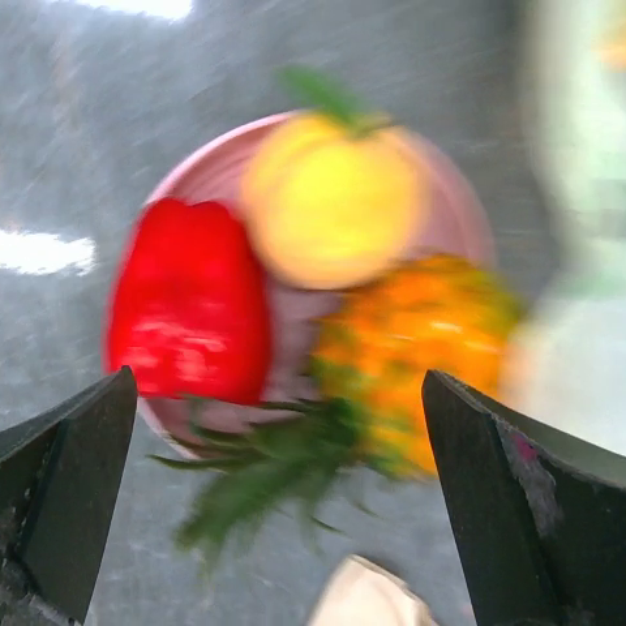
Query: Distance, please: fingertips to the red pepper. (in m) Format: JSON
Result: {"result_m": 0.068}
